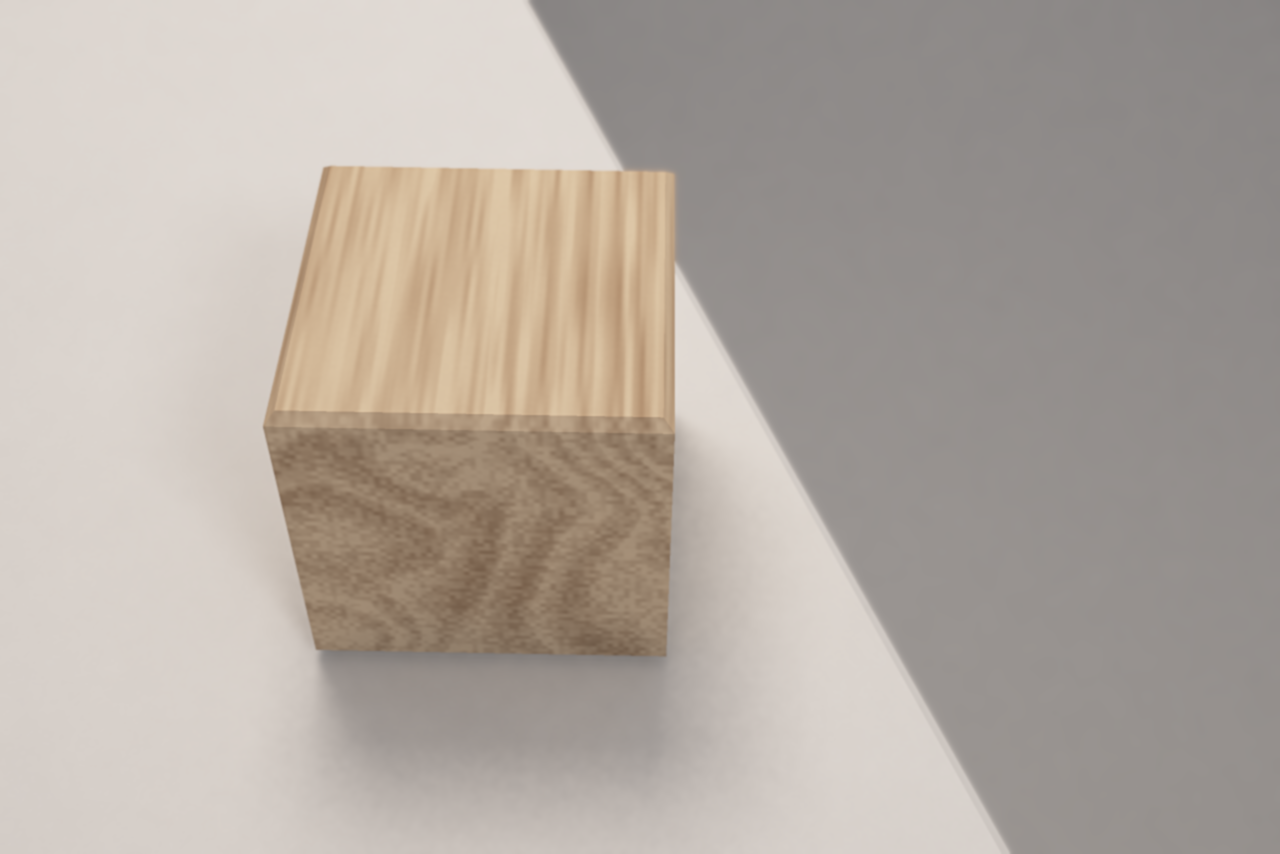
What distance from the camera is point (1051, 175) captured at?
1.783 metres

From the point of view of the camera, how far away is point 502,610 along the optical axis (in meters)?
0.218

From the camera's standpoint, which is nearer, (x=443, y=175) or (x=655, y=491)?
(x=655, y=491)

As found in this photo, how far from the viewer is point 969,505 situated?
1463mm

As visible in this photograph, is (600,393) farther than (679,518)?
No

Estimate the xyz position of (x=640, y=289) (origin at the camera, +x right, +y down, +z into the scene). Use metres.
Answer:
(0.000, -0.017, 0.206)

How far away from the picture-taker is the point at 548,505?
202 millimetres

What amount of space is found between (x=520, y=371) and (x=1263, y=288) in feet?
5.285

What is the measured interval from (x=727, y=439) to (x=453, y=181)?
0.206 feet

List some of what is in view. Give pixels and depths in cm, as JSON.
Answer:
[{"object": "block", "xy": [481, 411], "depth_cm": 19.2}]

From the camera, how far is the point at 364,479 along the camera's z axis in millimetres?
199

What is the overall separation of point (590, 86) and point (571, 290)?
5.648ft

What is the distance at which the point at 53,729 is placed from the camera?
0.716ft

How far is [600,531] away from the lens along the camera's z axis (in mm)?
205

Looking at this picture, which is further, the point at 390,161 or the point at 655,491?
the point at 390,161

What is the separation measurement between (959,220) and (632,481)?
1.586 metres

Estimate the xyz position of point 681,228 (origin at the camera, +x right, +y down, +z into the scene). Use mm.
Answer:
(44, -210, 1717)

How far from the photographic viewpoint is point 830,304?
5.380 ft
